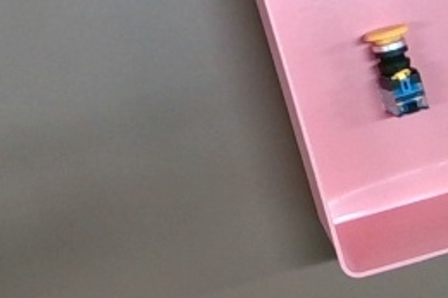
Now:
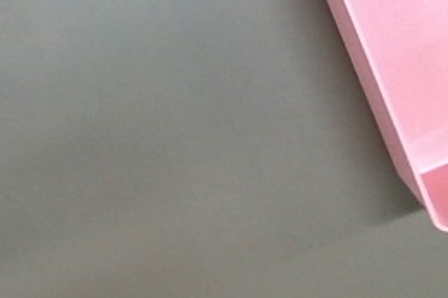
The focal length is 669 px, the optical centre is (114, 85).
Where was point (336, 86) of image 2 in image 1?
[268, 127]
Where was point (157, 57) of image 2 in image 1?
[99, 76]
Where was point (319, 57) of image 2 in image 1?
[255, 96]
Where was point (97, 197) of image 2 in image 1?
[24, 206]
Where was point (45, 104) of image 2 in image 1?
out of view
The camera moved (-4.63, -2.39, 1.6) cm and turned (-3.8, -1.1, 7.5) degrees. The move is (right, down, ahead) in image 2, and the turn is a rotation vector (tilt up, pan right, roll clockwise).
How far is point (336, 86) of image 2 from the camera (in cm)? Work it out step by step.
In image 1: (268, 127)
Lens distortion: small
With the camera's turn undone = (268, 127) rotated by (3.8, 1.1, -7.5) degrees = (283, 61)
Disparity in x = 283 − 336 = -53 px
Pixels from centre = 283 − 114 = 169 px
Depth = (focal length × move right − pixels from centre × move ahead) ÷ disparity = (669 × (-4.63) − 169 × 1.6) ÷ (-53) = (-3097.47 − 270.4) ÷ (-53) = -3367.87 ÷ (-53) = 63.5 cm
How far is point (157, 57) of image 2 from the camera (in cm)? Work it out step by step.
In image 1: (99, 76)
Lens distortion: small
With the camera's turn undone = (99, 76) rotated by (3.8, 1.1, -7.5) degrees = (108, 33)
Disparity in x = 108 − 157 = -49 px
Pixels from centre = 108 − 114 = -6 px
Depth = (focal length × move right − pixels from centre × move ahead) ÷ disparity = (669 × (-4.63) − (-6) × 1.6) ÷ (-49) = (-3097.47 − (-9.6)) ÷ (-49) = -3087.87 ÷ (-49) = 63.0 cm
